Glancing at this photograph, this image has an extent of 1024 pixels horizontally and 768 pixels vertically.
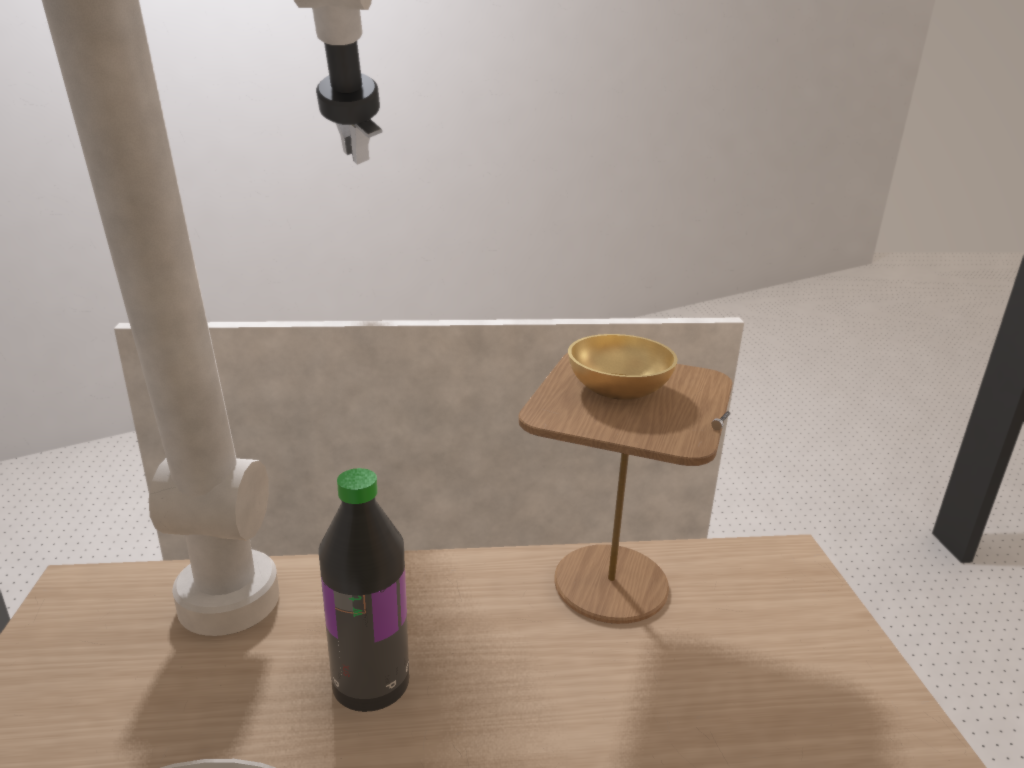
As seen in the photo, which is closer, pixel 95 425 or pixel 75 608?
pixel 75 608

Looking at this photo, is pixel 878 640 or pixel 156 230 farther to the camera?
pixel 878 640

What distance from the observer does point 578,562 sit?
2.656 ft

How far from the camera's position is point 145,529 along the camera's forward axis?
88.04 inches

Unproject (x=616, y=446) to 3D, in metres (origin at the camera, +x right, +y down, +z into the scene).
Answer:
(0.085, 0.051, 0.615)

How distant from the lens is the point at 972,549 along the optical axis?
2181 millimetres

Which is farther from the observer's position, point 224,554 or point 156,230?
point 224,554

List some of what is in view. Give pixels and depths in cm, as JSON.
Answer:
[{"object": "bowl", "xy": [621, 361], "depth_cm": 73.5}]

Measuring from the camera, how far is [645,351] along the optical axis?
0.729 metres

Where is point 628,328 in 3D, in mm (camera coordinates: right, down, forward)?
(166, -79, 1071)

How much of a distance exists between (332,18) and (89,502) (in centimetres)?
200.9

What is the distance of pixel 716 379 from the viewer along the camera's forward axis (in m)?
0.734

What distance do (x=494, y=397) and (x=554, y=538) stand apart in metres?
0.277

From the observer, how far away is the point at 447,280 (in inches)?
128.83

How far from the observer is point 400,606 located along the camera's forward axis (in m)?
0.613

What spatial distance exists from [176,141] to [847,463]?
2.566 m

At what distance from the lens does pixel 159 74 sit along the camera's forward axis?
238.5cm

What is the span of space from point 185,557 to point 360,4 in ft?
2.728
